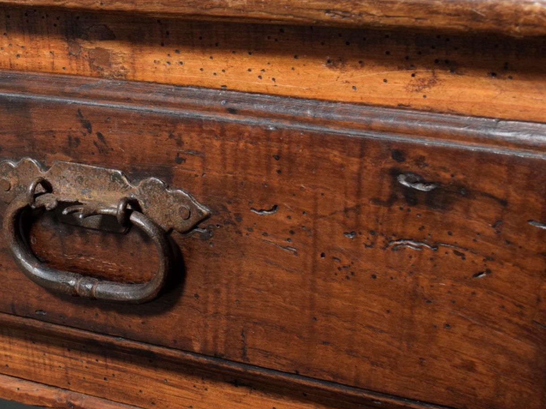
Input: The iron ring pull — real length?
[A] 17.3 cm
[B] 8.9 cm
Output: [B]
